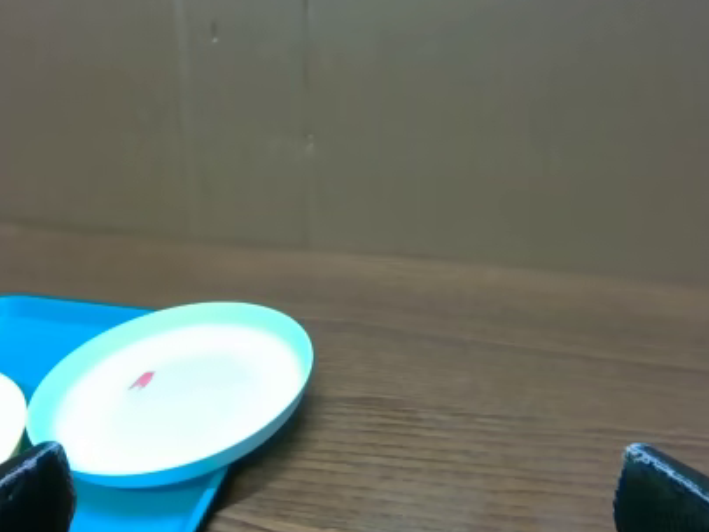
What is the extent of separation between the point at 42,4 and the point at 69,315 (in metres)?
0.362

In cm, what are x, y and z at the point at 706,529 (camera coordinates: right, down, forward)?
(4.5, 3.4, 7.3)

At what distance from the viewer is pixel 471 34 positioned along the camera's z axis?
53.9 cm

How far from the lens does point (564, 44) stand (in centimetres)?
52.7

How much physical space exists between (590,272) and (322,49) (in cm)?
36.2

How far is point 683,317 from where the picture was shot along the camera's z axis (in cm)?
53.0

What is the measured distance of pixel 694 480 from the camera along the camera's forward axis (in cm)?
7.8

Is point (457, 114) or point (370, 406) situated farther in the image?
point (457, 114)

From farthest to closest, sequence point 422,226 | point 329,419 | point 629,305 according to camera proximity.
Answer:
point 422,226
point 629,305
point 329,419

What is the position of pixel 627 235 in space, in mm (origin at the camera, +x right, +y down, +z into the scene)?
(278, -31, 582)

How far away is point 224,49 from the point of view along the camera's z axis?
0.590 metres

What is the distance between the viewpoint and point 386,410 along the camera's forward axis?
39.8cm

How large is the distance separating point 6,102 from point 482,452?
2.172 ft

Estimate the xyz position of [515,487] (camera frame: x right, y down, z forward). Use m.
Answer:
(0.095, 0.131, 0.337)

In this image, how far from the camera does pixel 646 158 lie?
1.804ft

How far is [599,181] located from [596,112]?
67mm

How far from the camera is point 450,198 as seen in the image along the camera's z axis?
0.604 m

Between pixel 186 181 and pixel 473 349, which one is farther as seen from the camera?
pixel 186 181

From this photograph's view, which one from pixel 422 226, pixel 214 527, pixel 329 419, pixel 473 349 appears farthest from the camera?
pixel 422 226

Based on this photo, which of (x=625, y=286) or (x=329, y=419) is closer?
(x=329, y=419)

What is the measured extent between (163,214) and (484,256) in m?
0.379

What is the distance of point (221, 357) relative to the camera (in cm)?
43.1

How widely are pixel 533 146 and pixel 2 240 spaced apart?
2.022 feet
